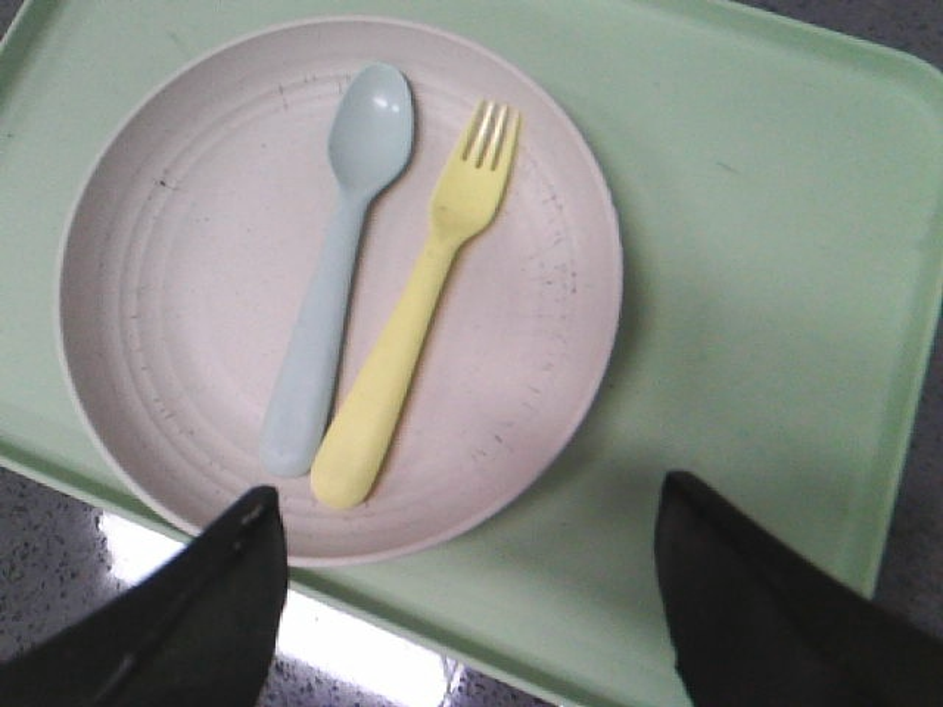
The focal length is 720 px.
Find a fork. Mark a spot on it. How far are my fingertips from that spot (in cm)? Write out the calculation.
Where the fingertips would meet: at (485, 535), depth ~ 11.7 cm
Fork: at (473, 180), depth ~ 28.1 cm
Forward = object depth - fingertip depth = 28.1 - 11.7 = 16.4 cm
Right of the fingertips ~ 0.0 cm
Down from the fingertips ~ -9.2 cm
Total distance = sqrt(forward**2 + right**2 + down**2) = sqrt(16.4**2 + 0.0**2 + (-9.2)**2) = 18.8 cm
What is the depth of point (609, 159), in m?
0.289
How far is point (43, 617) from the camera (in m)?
0.259
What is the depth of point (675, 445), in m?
0.263
